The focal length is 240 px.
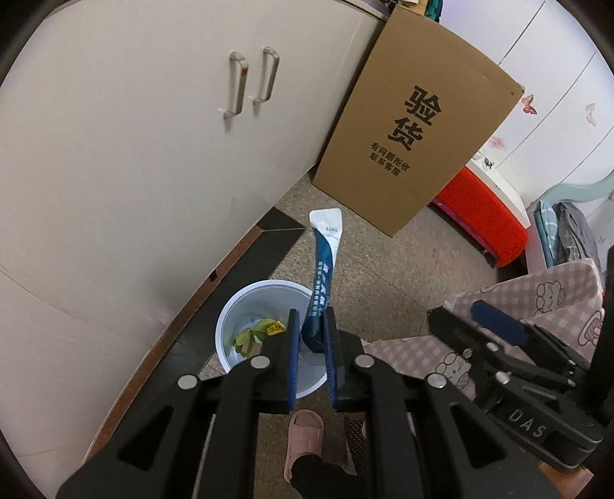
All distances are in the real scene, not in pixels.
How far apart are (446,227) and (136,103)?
4.587 feet

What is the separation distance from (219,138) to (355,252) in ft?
2.282

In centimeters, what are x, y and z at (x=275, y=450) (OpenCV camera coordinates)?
(-9.8, 56.5, 51.3)

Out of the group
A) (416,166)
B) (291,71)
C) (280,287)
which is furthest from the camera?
(416,166)

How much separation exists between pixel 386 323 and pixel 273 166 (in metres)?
0.646

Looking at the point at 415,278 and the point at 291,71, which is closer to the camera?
the point at 291,71

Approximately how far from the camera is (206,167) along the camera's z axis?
1.087 feet

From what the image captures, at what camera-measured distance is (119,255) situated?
247mm

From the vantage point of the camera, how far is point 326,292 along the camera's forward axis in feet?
0.427

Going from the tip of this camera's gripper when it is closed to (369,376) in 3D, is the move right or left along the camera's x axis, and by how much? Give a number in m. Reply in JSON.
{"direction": "right", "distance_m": 0.020}

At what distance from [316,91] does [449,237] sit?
3.444 ft

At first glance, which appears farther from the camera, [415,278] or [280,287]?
[415,278]

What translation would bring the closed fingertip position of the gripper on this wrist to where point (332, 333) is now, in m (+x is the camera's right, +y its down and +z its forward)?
(0.011, -0.002, -0.033)

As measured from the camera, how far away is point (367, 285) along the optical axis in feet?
2.795

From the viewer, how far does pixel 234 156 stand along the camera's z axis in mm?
386

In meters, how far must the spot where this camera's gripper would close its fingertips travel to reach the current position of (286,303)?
0.436

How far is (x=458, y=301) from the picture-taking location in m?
0.427

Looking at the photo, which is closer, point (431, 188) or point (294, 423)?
point (294, 423)

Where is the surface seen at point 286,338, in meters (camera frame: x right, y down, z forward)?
(-0.009, 0.034, 0.094)

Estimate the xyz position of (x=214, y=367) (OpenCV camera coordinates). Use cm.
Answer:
(-27.3, 32.2, 59.2)

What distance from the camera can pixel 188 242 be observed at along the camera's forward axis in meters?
0.424

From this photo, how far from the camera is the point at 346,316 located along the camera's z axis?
0.774 meters

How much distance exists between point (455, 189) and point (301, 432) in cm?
122.3

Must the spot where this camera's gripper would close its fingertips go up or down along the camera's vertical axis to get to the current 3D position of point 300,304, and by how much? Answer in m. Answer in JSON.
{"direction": "down", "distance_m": 0.076}

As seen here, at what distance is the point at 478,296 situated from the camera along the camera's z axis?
14.94 inches

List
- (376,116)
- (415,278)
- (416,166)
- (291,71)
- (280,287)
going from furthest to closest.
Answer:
(415,278)
(416,166)
(376,116)
(280,287)
(291,71)

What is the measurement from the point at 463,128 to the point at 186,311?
1.000 meters
